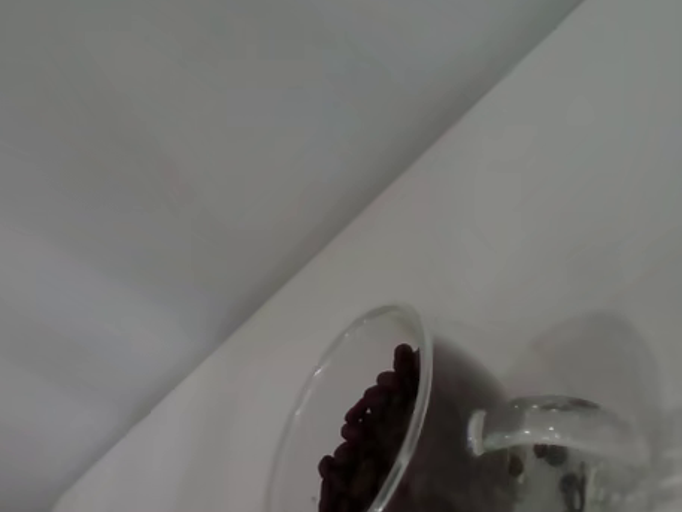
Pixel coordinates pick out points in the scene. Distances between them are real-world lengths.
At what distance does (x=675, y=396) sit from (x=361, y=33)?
0.278 metres

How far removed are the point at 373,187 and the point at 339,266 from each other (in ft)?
0.176

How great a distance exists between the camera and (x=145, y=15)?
1.604ft

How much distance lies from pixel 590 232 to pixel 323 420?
12.8 centimetres

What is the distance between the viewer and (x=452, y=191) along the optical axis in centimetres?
46.8

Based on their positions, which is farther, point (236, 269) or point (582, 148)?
point (236, 269)

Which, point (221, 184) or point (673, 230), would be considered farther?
point (221, 184)

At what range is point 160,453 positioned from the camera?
0.705 meters

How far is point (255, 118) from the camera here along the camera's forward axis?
1.743 feet

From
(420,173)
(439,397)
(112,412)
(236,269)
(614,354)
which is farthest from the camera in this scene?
(112,412)

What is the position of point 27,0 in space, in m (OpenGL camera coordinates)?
(-0.166, 0.135, -0.489)

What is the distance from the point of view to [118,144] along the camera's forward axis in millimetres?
555

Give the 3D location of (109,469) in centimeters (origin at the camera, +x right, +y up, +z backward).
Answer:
(-21.0, -19.4, -81.5)

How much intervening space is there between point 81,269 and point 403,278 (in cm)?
28.0

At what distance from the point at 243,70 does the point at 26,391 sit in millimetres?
404

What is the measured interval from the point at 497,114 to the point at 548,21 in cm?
5.2

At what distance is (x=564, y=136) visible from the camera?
0.398 meters

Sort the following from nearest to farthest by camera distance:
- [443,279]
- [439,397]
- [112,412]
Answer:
[439,397], [443,279], [112,412]

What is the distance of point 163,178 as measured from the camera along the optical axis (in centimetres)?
57.3

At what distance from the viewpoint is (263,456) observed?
52.8cm

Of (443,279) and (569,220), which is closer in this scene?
(569,220)

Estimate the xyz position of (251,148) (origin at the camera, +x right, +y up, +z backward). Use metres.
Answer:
(-0.054, 0.065, -0.549)

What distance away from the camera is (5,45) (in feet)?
1.676
